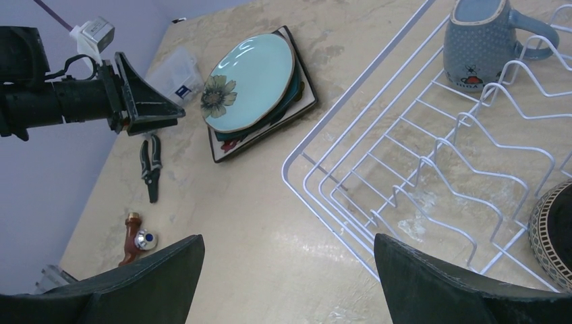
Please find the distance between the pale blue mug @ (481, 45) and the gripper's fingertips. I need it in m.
The pale blue mug @ (481, 45) is 0.274 m away.

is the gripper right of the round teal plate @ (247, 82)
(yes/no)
yes

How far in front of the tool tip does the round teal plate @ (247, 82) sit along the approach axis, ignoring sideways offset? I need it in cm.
Around 40.7 cm to go.

